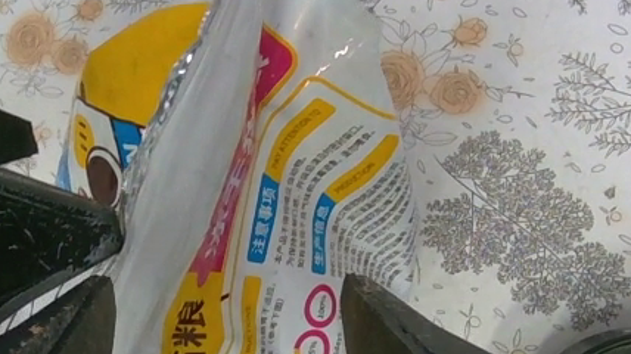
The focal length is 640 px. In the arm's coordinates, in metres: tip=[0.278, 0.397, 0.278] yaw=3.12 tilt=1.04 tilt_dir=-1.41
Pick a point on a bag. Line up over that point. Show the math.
Bag: pixel (239, 152)
Going straight down, the gripper lands at: (313, 295)
Error right in the picture ≈ -0.012 m
Error up in the picture ≈ 0.045 m
Picture right, in the arm's axes = (cos(yaw), sin(yaw)) = (cos(3.12), sin(3.12)) = (-1.000, 0.022)
Picture up, in the arm's axes = (-sin(yaw), cos(yaw)) = (-0.022, -1.000)
Move = error right · picture right + error up · picture up = -0.012 · (-1.000, 0.022) + 0.045 · (-0.022, -1.000) = (0.011, -0.045) m
Target = tip + move = (0.278, 0.397) + (0.011, -0.045) = (0.289, 0.352) m
Length of the move = √(0.011² + (-0.045)²) = 0.046 m
Lined up already (within 0.02 m)? 0.046 ≥ 0.02, so no
